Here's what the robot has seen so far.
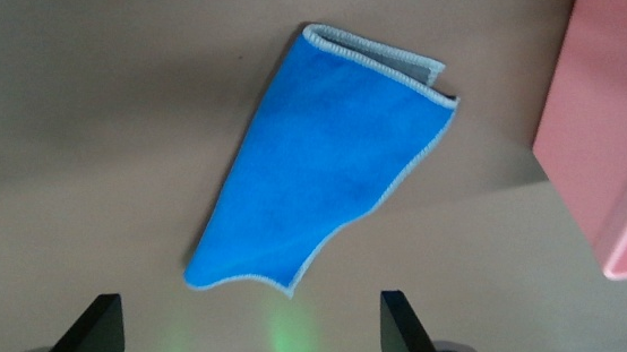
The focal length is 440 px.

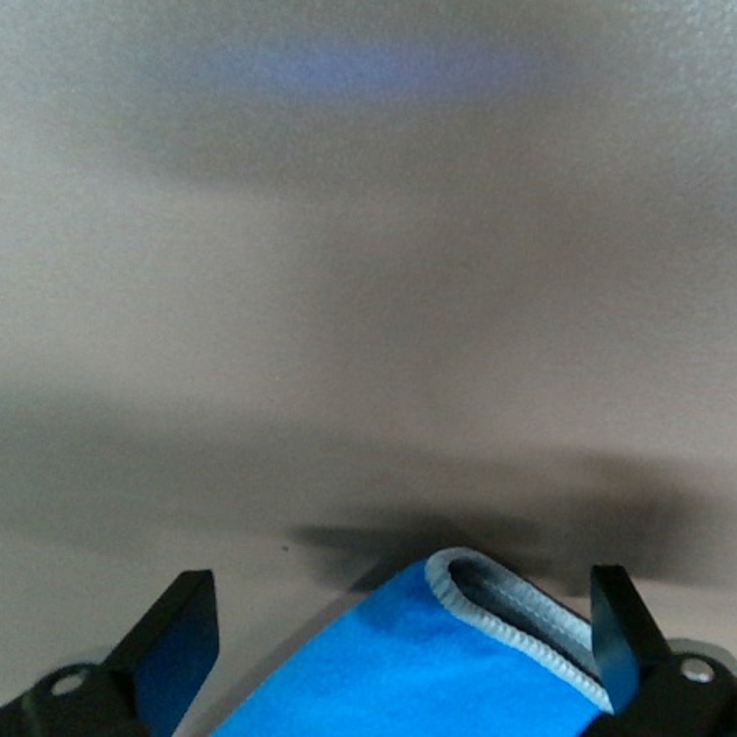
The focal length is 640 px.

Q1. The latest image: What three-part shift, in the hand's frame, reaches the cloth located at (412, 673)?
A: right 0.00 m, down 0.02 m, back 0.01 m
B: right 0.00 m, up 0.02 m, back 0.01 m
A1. A: right 0.00 m, down 0.02 m, back 0.01 m

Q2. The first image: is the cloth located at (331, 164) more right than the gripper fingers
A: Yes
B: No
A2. A: Yes

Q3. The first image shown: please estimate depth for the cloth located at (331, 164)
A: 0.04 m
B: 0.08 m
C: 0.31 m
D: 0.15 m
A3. C: 0.31 m

